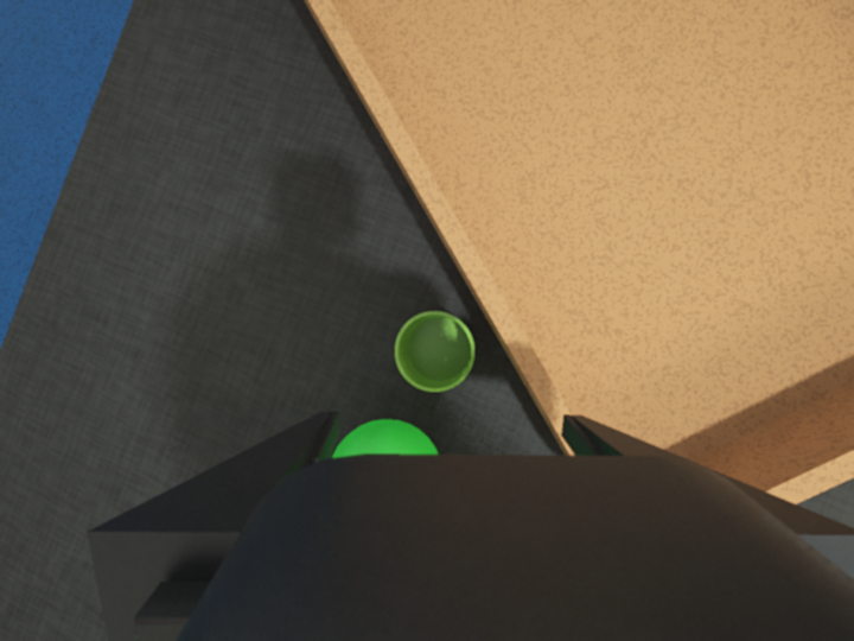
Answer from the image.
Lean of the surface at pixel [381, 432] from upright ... 23 deg
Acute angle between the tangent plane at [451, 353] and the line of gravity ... 90 deg
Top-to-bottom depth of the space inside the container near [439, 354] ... 2.3 centimetres
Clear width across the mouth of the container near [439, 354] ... 3.2 centimetres
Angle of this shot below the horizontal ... 82 deg
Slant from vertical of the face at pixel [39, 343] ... 90 deg
